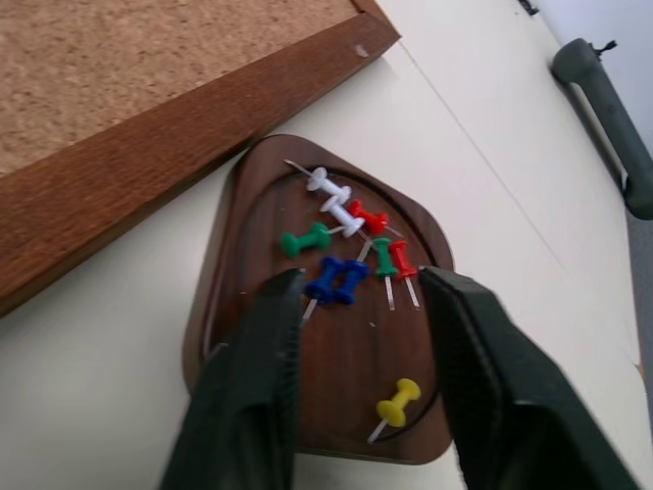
From the camera, how far is the tray near (x=315, y=307) in millimetres?
Answer: 126mm
Which object lies further away from the lens, the point at (x=422, y=287) or the point at (x=266, y=63)?
Answer: The point at (x=266, y=63)
The point at (x=354, y=337) — depth in millimetres?
Answer: 131mm
